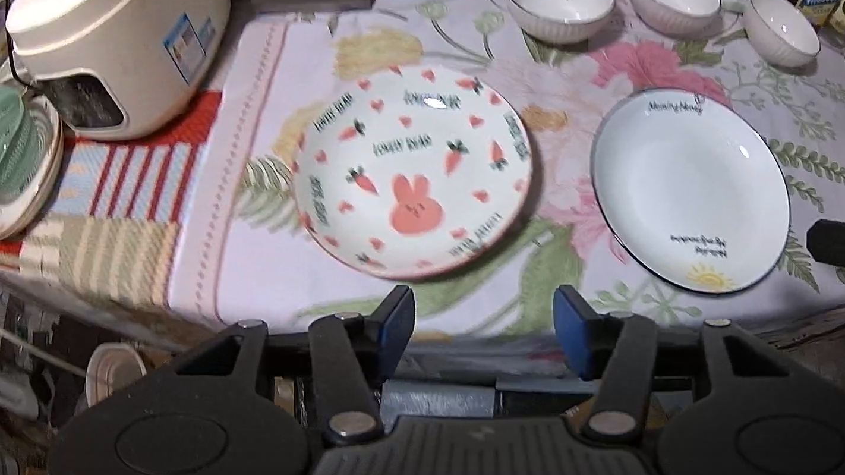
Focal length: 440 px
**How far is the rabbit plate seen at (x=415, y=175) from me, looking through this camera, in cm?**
38.1 cm.

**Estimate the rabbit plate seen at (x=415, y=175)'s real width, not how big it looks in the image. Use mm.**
198 mm.

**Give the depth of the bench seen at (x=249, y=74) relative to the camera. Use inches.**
17.0 in.

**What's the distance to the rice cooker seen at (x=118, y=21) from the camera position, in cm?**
27.1 cm.

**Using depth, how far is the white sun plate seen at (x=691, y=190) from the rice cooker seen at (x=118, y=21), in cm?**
54.0 cm.

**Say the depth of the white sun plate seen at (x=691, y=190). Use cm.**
37.0 cm.

